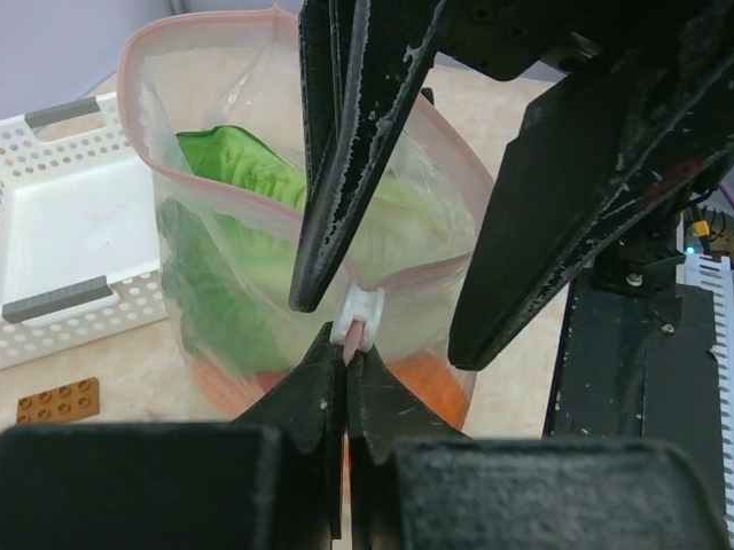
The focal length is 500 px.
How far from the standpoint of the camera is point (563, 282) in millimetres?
106

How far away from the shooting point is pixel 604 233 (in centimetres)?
9.9

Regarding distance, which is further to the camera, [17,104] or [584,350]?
[17,104]

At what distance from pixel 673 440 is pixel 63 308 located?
0.473 meters

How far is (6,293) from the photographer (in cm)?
48.0

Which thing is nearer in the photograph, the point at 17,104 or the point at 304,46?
the point at 304,46

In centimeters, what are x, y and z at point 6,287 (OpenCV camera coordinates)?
(-36.9, 1.2, 48.5)

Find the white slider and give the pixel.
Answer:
(358,319)

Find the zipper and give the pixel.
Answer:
(194, 193)

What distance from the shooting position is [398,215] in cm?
19.8

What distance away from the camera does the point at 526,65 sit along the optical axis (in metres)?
0.130

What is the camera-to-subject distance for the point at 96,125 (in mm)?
568

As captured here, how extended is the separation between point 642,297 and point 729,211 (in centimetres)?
16.6

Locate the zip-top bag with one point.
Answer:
(228,275)

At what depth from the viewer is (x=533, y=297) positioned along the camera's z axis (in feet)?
0.348

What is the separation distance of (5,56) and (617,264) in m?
0.778

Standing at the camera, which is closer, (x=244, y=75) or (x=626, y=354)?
(x=244, y=75)

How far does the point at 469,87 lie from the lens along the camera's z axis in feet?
2.247

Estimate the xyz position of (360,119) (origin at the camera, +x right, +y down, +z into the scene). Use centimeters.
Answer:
(-0.1, -2.7, 8.5)

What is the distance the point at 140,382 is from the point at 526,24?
40.8 centimetres
